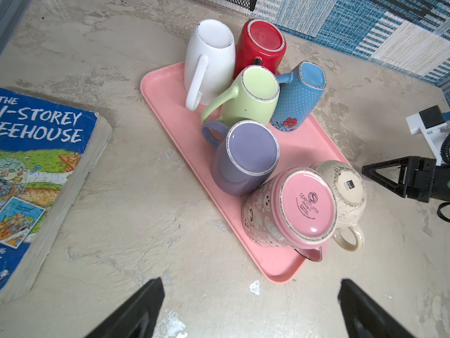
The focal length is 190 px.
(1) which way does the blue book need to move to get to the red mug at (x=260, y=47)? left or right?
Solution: right
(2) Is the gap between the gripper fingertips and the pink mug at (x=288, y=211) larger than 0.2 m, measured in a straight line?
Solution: no
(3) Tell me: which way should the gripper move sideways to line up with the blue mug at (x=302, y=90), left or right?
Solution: right
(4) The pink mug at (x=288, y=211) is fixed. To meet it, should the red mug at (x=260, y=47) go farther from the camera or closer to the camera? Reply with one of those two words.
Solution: closer
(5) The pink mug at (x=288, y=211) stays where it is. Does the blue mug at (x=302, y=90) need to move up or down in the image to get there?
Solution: down
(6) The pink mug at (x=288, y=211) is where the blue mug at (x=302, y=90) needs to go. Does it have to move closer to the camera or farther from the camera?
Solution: closer
